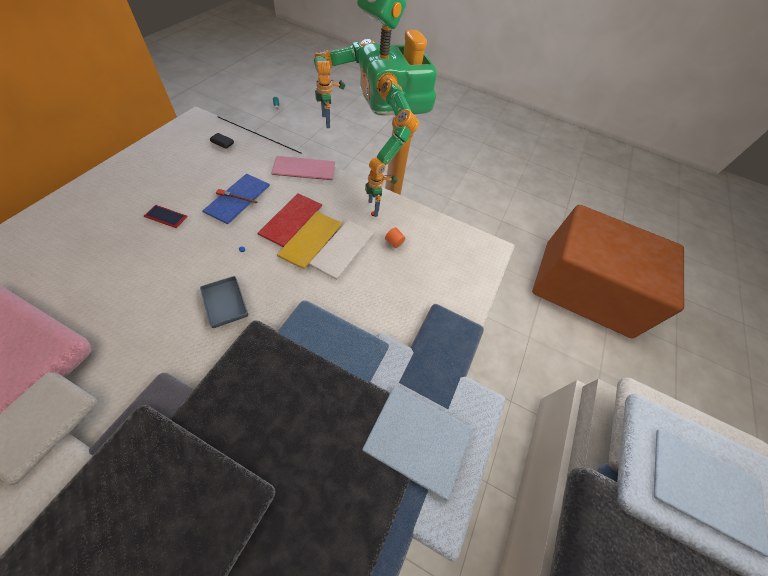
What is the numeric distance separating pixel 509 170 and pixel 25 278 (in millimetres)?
3199

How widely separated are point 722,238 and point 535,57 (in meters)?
2.325

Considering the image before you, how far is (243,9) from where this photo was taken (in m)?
4.238

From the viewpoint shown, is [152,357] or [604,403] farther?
[604,403]

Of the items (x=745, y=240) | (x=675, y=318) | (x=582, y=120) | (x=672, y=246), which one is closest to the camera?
(x=672, y=246)

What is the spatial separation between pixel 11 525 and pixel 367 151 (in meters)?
2.897

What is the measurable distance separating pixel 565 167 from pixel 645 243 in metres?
1.343

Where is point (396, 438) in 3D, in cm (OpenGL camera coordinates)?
(3.8, -45.5, -102.3)

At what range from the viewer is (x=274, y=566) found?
0.840m

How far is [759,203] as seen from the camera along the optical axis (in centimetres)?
315.5

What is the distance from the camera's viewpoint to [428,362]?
118.3cm

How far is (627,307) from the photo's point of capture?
202.5 cm

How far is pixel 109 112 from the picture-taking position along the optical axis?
2348mm

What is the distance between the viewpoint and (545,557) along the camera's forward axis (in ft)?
4.092

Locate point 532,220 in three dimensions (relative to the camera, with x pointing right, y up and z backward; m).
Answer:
(1.194, 0.543, -2.723)

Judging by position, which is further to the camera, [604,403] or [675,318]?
[675,318]

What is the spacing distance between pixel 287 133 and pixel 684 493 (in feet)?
10.877

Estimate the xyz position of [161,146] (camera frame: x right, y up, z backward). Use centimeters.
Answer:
(-111.3, 70.8, -169.4)

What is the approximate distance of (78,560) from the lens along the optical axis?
30.89 inches

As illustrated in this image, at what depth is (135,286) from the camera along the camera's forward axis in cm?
126.9

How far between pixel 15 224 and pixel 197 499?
137.4 centimetres

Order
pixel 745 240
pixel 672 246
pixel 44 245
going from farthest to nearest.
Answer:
pixel 745 240
pixel 672 246
pixel 44 245

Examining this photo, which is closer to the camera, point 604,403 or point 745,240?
point 604,403
